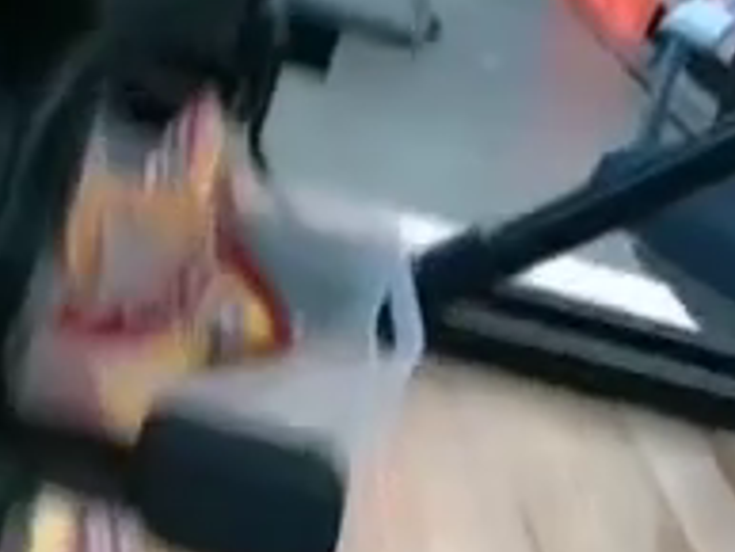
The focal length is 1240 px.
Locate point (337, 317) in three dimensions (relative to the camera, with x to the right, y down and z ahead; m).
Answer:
(-0.014, 0.018, 0.511)

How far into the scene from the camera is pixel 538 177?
367.0 cm

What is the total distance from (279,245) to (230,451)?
12.59 inches

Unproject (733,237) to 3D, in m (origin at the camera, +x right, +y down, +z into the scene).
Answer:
(0.534, -0.050, 1.910)

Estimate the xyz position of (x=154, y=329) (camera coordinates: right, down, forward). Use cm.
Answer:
(-7.6, 1.9, 43.1)

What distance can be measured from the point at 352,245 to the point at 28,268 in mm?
308

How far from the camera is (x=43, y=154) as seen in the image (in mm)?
201

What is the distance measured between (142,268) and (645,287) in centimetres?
43.7

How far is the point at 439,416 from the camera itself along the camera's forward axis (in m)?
0.56

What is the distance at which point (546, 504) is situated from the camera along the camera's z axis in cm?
52.9

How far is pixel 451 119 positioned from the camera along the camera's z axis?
12.549 feet

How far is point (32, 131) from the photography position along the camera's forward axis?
192mm

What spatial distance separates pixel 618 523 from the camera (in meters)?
0.54

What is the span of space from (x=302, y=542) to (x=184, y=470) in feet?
0.08

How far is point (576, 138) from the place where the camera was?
13.596ft

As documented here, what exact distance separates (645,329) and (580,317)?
0.04 metres

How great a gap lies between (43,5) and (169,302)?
251 millimetres

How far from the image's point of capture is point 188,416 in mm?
220
